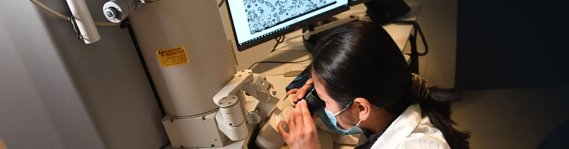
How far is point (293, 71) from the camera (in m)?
1.226
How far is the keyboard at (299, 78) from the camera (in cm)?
106.5
